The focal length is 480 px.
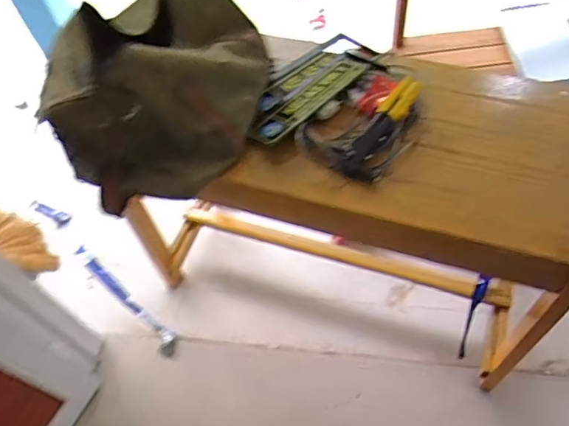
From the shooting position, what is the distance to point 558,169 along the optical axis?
0.88m

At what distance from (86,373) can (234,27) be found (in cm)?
101.9

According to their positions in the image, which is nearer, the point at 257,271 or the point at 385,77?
the point at 385,77

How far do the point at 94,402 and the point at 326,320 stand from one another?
72.1 cm

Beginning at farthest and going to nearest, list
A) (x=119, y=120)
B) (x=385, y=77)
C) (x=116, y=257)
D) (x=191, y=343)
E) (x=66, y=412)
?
(x=116, y=257)
(x=191, y=343)
(x=66, y=412)
(x=385, y=77)
(x=119, y=120)

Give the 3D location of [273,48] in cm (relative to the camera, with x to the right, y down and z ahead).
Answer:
(-2.4, -37.7, 109.9)

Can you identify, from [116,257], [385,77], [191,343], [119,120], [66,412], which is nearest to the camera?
[119,120]

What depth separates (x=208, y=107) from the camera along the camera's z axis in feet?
2.99

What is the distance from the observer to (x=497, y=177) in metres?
0.88

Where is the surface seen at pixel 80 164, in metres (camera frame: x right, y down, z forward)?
(-0.382, -0.091, 0.926)

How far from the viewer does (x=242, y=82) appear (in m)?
0.94

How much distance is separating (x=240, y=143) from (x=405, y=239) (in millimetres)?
370

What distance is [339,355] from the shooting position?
144.3cm

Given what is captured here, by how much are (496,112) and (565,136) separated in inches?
5.60

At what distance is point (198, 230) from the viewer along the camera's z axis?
1.56m

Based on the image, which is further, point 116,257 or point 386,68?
point 116,257

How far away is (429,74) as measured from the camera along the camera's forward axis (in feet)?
3.47

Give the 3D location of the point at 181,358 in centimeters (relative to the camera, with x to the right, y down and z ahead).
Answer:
(-30.5, 43.6, 146.2)

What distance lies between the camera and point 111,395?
1.41 m

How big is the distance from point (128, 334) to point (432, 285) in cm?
93.4

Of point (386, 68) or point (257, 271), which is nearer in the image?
point (386, 68)

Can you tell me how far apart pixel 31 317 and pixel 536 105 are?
1237 mm

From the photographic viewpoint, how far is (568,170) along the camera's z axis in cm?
88.4
